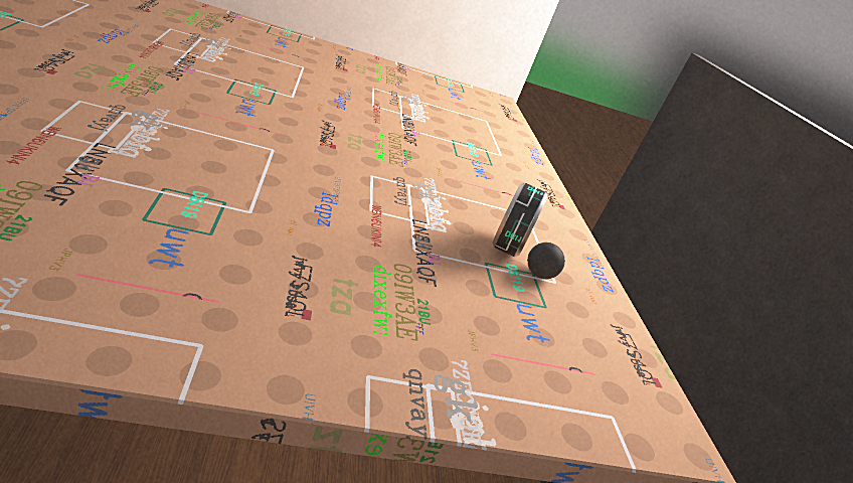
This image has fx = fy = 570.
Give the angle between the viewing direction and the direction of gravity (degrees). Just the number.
60
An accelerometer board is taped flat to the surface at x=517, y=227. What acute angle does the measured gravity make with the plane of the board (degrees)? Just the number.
12
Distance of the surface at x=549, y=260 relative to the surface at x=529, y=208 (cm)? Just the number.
6.2
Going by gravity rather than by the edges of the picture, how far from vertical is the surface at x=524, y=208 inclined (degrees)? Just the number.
43
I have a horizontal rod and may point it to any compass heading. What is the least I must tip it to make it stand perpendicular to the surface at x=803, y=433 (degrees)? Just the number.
0
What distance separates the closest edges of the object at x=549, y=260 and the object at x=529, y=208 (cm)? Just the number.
0.9
